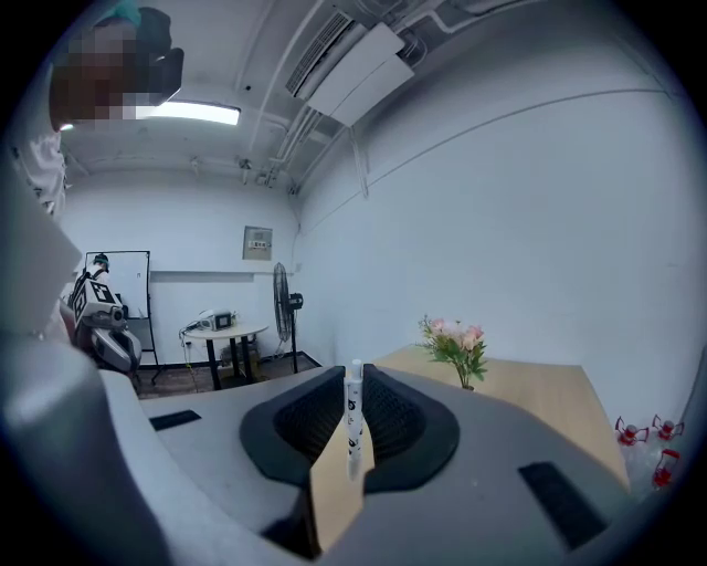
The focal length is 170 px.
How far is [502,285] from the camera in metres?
0.689

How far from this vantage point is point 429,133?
950 millimetres

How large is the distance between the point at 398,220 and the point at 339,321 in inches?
46.58

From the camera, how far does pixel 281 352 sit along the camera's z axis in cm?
248.7

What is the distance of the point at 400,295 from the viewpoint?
1.195m

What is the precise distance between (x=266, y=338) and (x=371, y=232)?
225.7 cm

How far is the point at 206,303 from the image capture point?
6.243 ft

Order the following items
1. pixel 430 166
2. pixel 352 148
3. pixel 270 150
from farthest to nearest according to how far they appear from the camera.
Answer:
pixel 270 150 → pixel 352 148 → pixel 430 166

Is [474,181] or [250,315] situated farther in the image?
[250,315]

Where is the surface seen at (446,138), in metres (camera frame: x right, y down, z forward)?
(0.632, -0.981, 0.855)

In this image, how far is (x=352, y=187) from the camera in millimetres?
1633

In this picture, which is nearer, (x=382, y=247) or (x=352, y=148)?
(x=382, y=247)

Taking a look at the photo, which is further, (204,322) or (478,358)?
(204,322)

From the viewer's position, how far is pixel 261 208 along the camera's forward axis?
94.11 inches

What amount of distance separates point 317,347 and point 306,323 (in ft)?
1.461

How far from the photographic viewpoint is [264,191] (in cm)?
242.1

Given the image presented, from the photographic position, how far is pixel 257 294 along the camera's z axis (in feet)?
7.782

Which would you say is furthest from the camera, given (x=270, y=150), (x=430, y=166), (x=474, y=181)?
(x=270, y=150)

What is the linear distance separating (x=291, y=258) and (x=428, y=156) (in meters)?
2.397

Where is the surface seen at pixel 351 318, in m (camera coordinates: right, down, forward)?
(-0.031, 0.375, 1.635)

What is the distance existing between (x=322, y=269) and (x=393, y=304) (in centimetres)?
117.5

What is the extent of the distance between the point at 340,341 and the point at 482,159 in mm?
1970

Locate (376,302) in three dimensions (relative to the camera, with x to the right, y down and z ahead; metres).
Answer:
(0.177, 0.177, 1.381)
